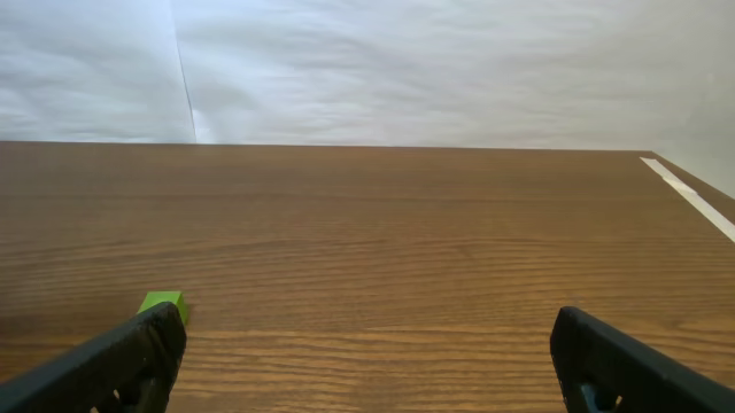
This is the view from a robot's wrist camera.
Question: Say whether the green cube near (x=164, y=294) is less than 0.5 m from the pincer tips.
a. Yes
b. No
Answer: a. Yes

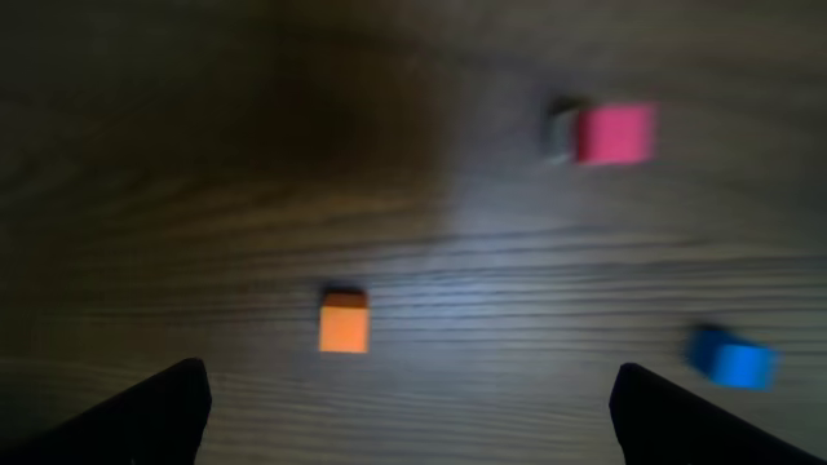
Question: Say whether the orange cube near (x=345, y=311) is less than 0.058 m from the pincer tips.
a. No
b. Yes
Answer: a. No

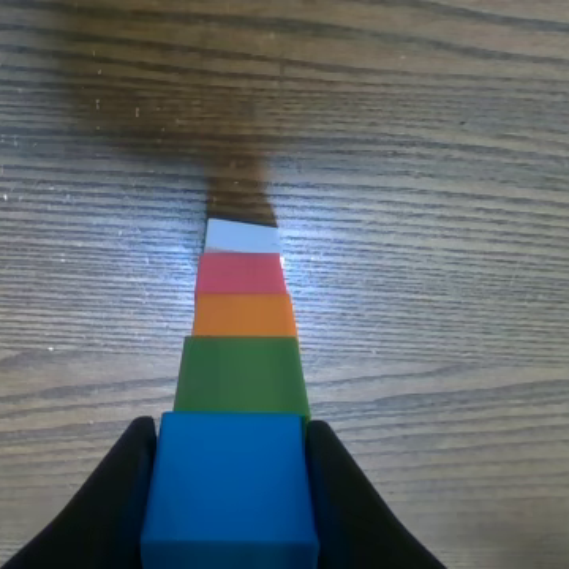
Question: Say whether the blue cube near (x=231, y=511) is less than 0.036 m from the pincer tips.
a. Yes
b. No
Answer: a. Yes

